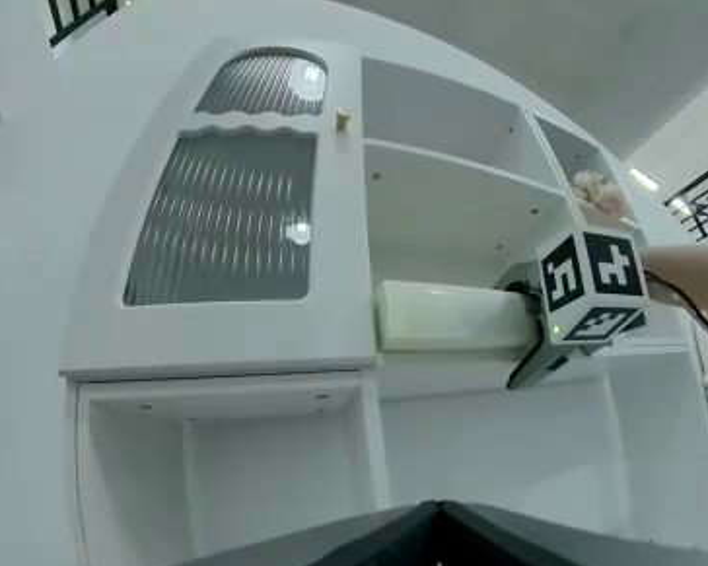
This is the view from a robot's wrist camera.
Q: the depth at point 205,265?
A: 28.9 centimetres
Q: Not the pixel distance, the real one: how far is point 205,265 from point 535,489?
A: 66.3 centimetres
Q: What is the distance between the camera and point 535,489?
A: 41.0 centimetres
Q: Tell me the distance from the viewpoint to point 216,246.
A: 30.1 centimetres
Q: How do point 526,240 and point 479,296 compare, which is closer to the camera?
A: point 479,296
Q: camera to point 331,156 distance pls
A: 37.4 centimetres
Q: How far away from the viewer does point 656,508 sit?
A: 30.9 centimetres
